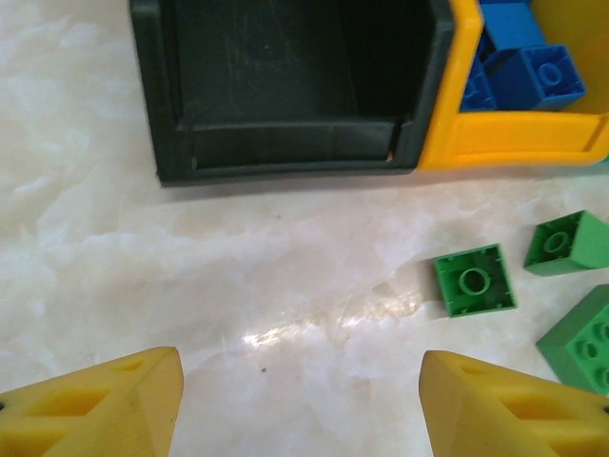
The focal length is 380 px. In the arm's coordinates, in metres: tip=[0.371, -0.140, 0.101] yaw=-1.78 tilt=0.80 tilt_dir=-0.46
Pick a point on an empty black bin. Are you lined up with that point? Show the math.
Empty black bin: pixel (286, 163)
Where the gripper would land if lowered straight down: (254, 360)
Gap right in the picture: about 0.006 m
Gap up in the picture: about 0.084 m
Picture right, in the arm's axes = (cos(yaw), sin(yaw)) = (cos(-1.78), sin(-1.78)) = (-0.208, -0.978)
Picture up, in the arm's axes = (-sin(yaw), cos(yaw)) = (0.978, -0.208)
Move = gap right * picture right + gap up * picture up = 0.006 * (-0.208, -0.978) + 0.084 * (0.978, -0.208) = (0.081, -0.023) m
New position = tip + move = (0.371, -0.140) + (0.081, -0.023) = (0.452, -0.163) m
Distance to move = sqrt(0.081^2 + (-0.023)^2) = 0.084 m
Lined up (within 0.02 m)? 0.084 >= 0.02, so no
